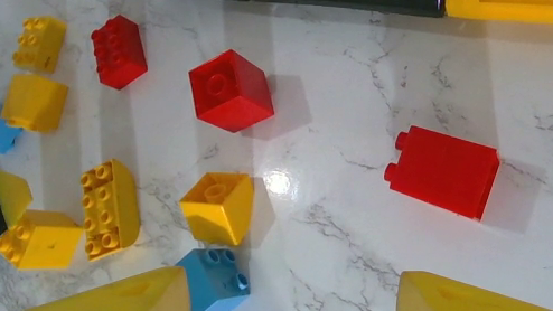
(1) Does nudging the blue lego seen at x=217, y=285 toward the right edge of the picture mean closing in on the red lego seen at x=446, y=171 sideways?
Solution: Yes
(2) If the arm carries something sideways from the blue lego seen at x=217, y=285 to the red lego seen at x=446, y=171, which direction does it move across the picture, right or left?
Solution: Right
(3) If you cropped rows off the bottom of the photo one at a time, which of the red lego seen at x=446, y=171 or the blue lego seen at x=217, y=285 would disappear first?
Solution: The blue lego
